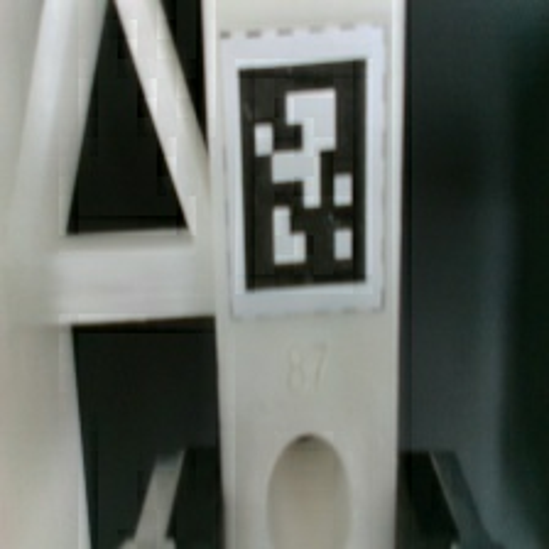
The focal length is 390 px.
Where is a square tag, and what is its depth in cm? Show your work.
Pixel: (305, 136)
Endpoints: (227, 174), (384, 169)
Apparent span = √((384 − 227)² + (174 − 169)²) = 157 px
True span ≈ 2.5 cm
Distance = focal length × true span ÷ apparent span = 390 × 2.5 ÷ 157 = 6.2 cm
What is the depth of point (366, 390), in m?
0.07
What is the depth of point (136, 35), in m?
0.07
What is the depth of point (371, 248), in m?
0.06
